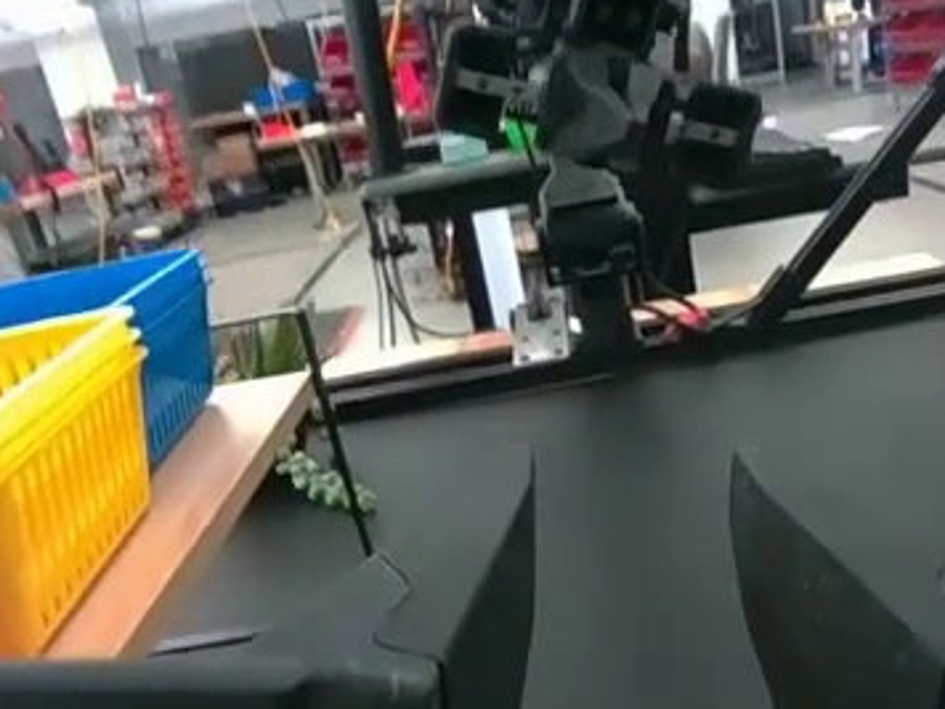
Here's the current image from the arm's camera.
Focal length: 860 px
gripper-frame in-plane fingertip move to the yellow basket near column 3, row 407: left by 0.156 m, then down by 0.040 m
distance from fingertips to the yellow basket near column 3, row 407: 0.194 m
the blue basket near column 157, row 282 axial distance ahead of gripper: 0.229 m
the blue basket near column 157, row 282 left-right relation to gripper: left
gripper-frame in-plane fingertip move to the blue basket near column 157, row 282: left by 0.169 m, then down by 0.042 m
